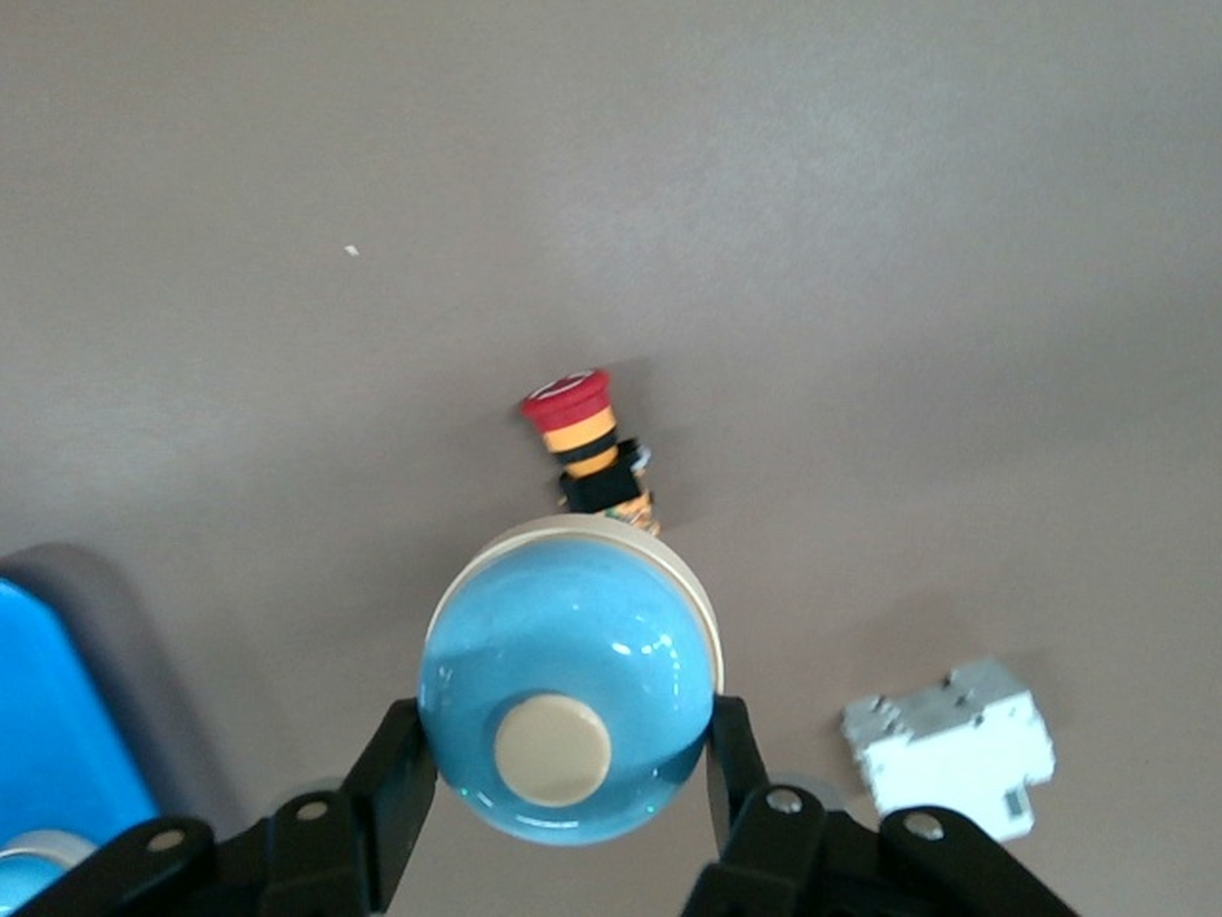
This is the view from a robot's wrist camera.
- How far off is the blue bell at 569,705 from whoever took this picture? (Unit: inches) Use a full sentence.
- From the lens, the blue bell at 569,705 is about 4.8 inches away.
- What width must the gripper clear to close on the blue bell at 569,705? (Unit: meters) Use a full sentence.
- For the blue bell at 569,705, the width is 0.054 meters.
